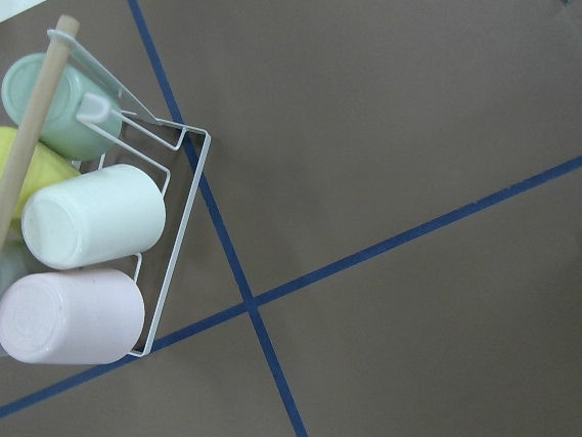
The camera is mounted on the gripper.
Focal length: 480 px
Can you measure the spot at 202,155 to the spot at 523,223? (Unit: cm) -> Around 31.7 centimeters, point to point.
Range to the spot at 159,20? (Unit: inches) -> Somewhere near 20.3 inches.
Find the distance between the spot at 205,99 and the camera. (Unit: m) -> Looks like 0.496 meters.
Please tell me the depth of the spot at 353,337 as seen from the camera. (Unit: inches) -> Approximately 17.5 inches.
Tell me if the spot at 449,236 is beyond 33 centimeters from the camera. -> Yes
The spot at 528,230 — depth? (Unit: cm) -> 44.3 centimeters, roughly.
